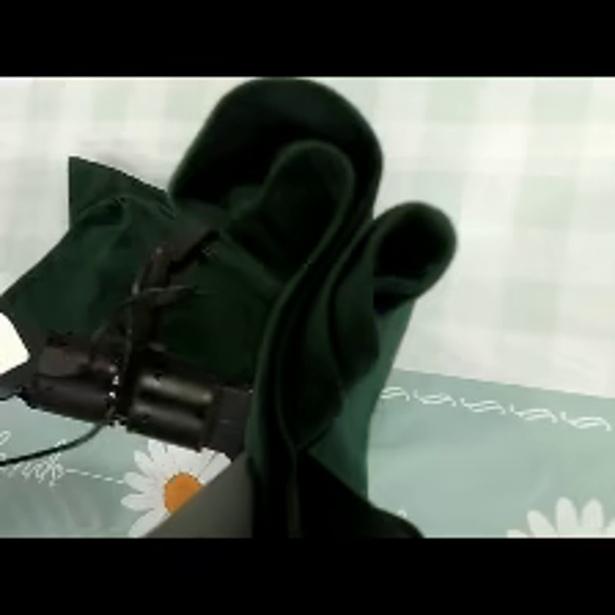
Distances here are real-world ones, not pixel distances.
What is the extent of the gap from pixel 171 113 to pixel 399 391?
32.6 cm

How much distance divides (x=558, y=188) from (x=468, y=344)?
5.24 inches

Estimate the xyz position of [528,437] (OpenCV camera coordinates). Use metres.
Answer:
(0.191, 0.070, 0.460)

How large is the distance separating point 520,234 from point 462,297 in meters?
0.063

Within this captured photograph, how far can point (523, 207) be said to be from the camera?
47.6 cm

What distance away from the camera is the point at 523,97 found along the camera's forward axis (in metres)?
0.482

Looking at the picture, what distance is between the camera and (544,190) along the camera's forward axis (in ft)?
1.549

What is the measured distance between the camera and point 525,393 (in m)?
0.464

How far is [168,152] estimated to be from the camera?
57.8 centimetres

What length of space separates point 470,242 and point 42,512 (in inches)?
17.54

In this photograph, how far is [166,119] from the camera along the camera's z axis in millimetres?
582

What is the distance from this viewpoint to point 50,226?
0.616 metres

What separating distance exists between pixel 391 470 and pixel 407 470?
0.013 m

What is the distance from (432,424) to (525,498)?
8.3cm

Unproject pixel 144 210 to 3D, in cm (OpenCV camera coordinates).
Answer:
(-10.8, -11.5, 55.1)

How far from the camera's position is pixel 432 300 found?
1.611 feet

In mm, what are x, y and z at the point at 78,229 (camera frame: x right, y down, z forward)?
(-171, -102, 571)

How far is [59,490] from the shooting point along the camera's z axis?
58.1 cm
